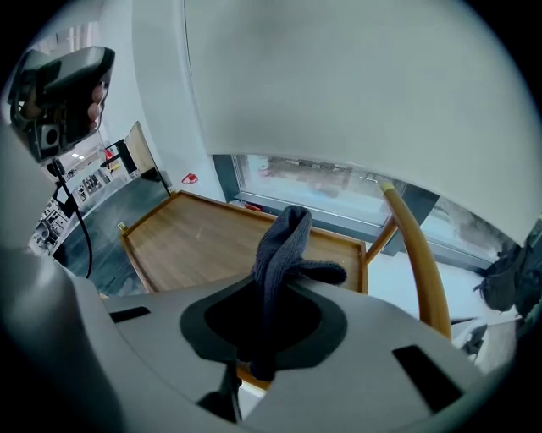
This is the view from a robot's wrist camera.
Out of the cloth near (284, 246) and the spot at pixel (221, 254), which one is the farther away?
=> The spot at pixel (221, 254) is the more distant one.
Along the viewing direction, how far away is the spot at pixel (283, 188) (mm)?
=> I'd estimate 865 mm.
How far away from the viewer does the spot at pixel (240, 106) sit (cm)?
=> About 34.2 cm.
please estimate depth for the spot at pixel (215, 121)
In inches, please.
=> Depth: 16.4 in.
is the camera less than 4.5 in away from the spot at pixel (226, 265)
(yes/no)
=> No
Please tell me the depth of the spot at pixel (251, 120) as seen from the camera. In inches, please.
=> Maybe 14.1 in.
